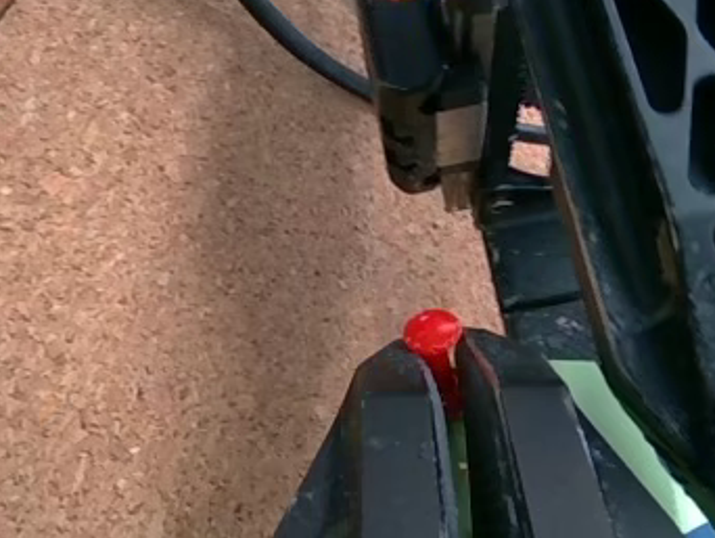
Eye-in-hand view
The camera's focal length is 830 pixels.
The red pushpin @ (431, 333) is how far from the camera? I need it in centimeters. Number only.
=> 8.4
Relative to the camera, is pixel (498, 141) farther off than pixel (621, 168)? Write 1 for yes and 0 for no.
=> 1
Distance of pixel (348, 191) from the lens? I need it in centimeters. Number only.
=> 20.4
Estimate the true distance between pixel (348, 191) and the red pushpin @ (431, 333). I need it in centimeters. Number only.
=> 12.3
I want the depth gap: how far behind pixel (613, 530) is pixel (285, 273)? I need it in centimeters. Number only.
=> 11.8
